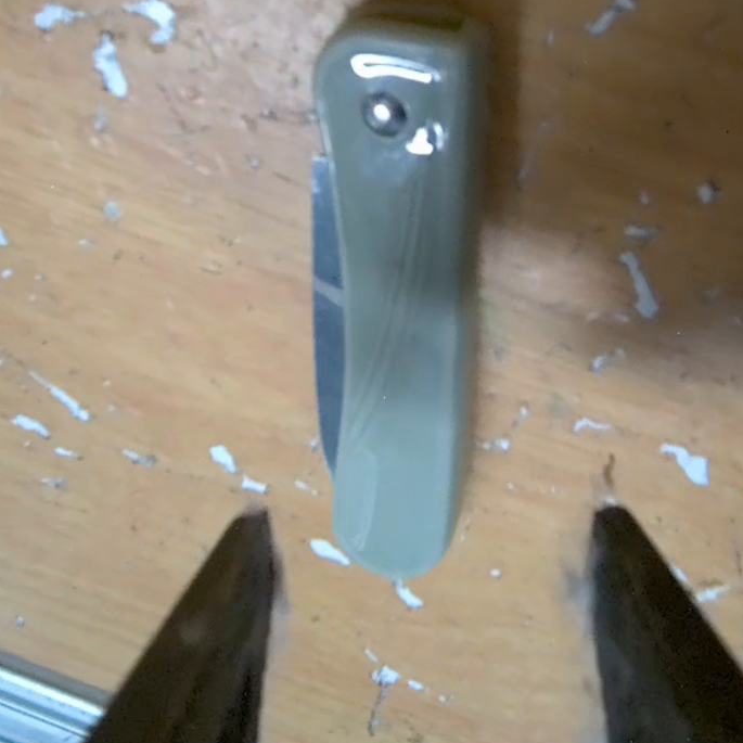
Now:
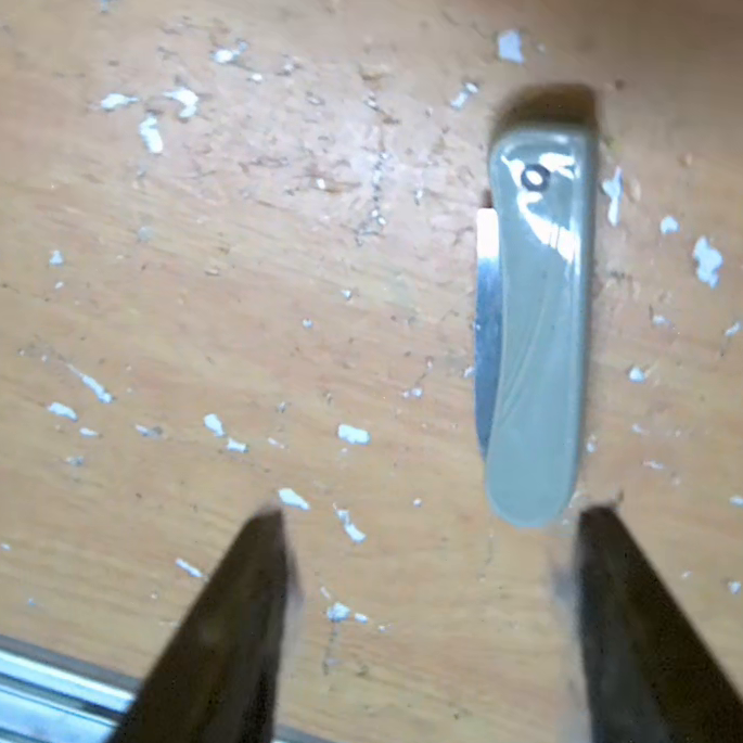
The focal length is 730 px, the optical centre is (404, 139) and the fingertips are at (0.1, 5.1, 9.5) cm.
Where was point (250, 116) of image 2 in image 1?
[256, 44]
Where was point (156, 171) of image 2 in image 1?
[122, 124]
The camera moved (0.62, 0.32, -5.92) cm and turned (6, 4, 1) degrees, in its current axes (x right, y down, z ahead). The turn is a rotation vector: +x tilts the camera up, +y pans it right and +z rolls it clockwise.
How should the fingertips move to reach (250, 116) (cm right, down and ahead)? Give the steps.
Same point in image 1: (256, 44)
Lens distortion: small
Without the rotation = (256, 44) rotated by (-6, -4, -1) degrees = (202, 123)
Parallax in x = 202 − 250 = -48 px
Pixels from centre = 202 − 404 = -202 px
Depth = (focal length × move right − pixels from centre × move ahead) ÷ parallax = (730 × 0.62 − (-202) × (-5.92)) ÷ (-48) = (452.6 − 1195.84) ÷ (-48) = -743.24 ÷ (-48) = 15.5 cm
Right of the camera = (x − centre x) × depth ÷ focal length = (250 − 404) × 15.5 ÷ 730 = -3.3 cm
Down from the camera = (y − centre y) × depth ÷ focal length = (116 − 139) × 15.5 ÷ 730 = -0.5 cm
Offset = (right, down, depth) − fingertips = (-3.3, -0.5, 15.5) − (0.1, 5.1, 9.5) = (-3.4, -5.6, 6.0) cm
Is that point where the fingertips would close? no
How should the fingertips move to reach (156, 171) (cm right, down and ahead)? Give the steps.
Same point in image 1: (122, 124)
Lens distortion: small
Without the rotation = (122, 124) rotated by (-6, -4, -1) degrees = (61, 207)
Parallax in x = 61 − 156 = -95 px
Pixels from centre = 61 − 404 = -343 px
Depth = (focal length × move right − pixels from centre × move ahead) ÷ parallax = (730 × 0.62 − (-343) × (-5.92)) ÷ (-95) = (452.6 − 2030.56) ÷ (-95) = -1577.96 ÷ (-95) = 16.6 cm
Right of the camera = (x − centre x) × depth ÷ focal length = (156 − 404) × 16.6 ÷ 730 = -5.6 cm
Down from the camera = (y − centre y) × depth ÷ focal length = (171 − 139) × 16.6 ÷ 730 = 0.7 cm
Offset = (right, down, depth) − fingertips = (-5.6, 0.7, 16.6) − (0.1, 5.1, 9.5) = (-5.7, -4.4, 7.1) cm
Is that point where the fingertips would close? no
